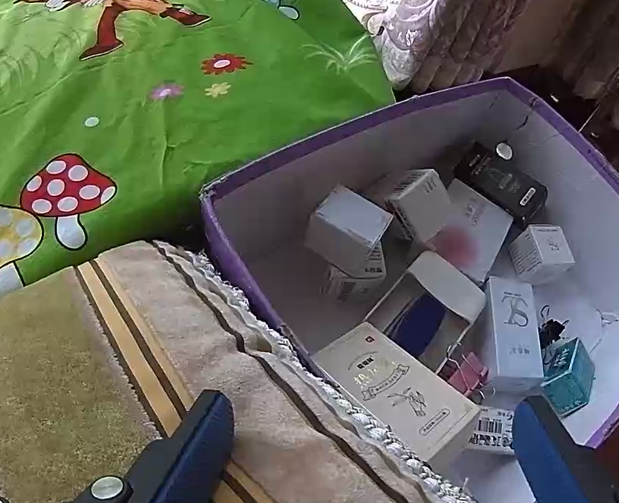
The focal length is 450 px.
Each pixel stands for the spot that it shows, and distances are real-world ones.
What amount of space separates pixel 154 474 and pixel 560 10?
1.670 metres

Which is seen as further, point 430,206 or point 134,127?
point 430,206

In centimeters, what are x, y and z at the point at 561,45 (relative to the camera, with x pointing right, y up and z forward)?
(91.5, 80.0, 137.8)

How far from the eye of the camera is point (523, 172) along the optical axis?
0.373 metres

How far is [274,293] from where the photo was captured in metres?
0.328

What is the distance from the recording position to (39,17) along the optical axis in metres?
0.342

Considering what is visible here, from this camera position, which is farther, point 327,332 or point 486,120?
point 486,120

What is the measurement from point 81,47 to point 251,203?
214mm

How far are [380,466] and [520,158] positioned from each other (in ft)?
1.199

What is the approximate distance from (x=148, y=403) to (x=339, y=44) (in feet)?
1.056

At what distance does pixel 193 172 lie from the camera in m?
0.256

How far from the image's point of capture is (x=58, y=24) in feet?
1.095

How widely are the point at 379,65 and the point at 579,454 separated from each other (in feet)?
1.077

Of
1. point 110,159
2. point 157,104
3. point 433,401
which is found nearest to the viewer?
point 433,401

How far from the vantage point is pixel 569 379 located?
10.91 inches

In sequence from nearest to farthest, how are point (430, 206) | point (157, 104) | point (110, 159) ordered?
point (110, 159) < point (157, 104) < point (430, 206)

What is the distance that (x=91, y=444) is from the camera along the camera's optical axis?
10.1cm

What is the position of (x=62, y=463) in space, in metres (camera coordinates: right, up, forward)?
(-0.066, -0.052, 0.094)

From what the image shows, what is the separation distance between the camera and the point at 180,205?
249mm

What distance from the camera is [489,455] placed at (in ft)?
0.907

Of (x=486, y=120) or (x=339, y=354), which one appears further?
(x=486, y=120)

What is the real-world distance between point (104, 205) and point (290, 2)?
0.805 ft

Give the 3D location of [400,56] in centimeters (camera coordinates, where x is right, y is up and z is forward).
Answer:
(22.8, 52.1, 110.3)
